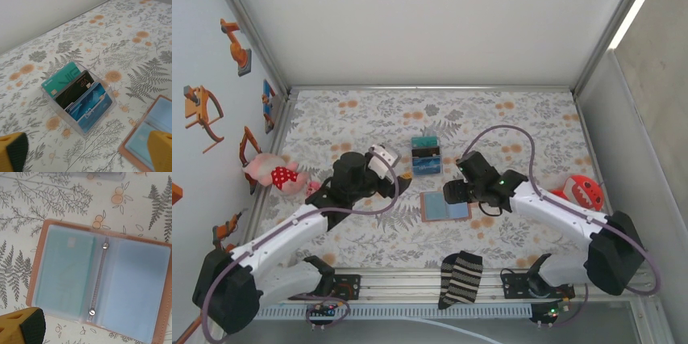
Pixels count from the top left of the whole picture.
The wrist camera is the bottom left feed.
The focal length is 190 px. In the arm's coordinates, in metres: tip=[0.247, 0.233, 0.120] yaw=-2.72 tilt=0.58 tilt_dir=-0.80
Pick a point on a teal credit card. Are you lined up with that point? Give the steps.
Teal credit card: pixel (63, 272)
Spot straight below the gripper: (135, 290)
Offset right in the picture ~ -0.079 m
Offset up in the picture ~ 0.017 m
Picture right, in the arm's axes = (cos(yaw), sin(yaw)) = (cos(-2.72), sin(-2.72)) = (-0.912, -0.409)
Picture up, in the arm's axes = (-sin(yaw), cos(yaw)) = (0.409, -0.912)
Move = offset right * picture right + offset up * picture up = -0.079 * (-0.912, -0.409) + 0.017 * (0.409, -0.912) = (0.079, 0.017) m
Goal = tip + move = (0.247, 0.233) + (0.079, 0.017) = (0.326, 0.250) m
Distance to move = sqrt(0.079**2 + 0.017**2) = 0.081 m
Lined up (within 0.02 m)? 0.081 >= 0.02, so no
